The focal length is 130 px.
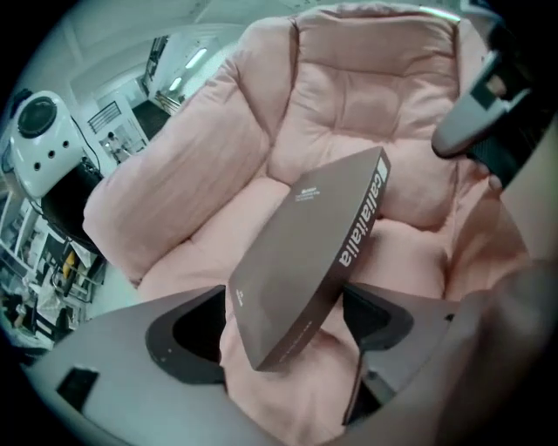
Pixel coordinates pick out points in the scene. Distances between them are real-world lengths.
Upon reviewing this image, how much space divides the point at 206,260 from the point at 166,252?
68 mm

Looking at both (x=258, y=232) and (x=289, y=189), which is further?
(x=289, y=189)

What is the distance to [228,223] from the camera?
211 millimetres

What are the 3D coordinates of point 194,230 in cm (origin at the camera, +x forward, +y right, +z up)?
(19.3, -14.2, -1.3)

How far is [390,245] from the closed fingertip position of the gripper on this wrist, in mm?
159

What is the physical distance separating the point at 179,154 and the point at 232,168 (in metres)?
0.088

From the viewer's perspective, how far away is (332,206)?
0.095m

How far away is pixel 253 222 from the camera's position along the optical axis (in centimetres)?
21.4

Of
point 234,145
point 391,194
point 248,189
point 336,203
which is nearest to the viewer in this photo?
point 336,203

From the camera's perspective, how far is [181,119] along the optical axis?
15.4 centimetres

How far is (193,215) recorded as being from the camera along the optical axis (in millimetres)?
182

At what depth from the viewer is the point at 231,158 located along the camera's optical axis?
205 millimetres

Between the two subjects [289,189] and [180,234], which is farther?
[289,189]

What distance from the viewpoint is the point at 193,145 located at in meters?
0.161

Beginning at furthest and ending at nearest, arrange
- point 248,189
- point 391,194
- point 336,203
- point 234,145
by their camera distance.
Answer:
point 248,189
point 234,145
point 391,194
point 336,203

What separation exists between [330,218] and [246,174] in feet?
0.658

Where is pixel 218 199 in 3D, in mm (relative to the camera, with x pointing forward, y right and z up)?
(207, -106, 38)

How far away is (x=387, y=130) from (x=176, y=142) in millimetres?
349

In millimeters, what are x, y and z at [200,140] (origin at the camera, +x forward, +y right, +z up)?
(166, -125, 128)

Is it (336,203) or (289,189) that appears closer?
(336,203)

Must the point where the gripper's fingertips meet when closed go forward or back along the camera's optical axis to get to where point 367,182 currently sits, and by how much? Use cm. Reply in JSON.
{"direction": "back", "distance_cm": 2.3}

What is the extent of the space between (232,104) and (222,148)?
0.101m

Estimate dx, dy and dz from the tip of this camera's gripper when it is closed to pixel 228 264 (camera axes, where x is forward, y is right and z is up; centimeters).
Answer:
(7.4, -8.6, -0.9)

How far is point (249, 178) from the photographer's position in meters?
0.252

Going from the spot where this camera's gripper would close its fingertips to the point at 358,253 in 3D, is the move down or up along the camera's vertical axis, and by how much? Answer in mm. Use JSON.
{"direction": "up", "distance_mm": 28}

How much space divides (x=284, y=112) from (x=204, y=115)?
0.164 meters

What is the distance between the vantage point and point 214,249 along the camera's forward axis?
190mm
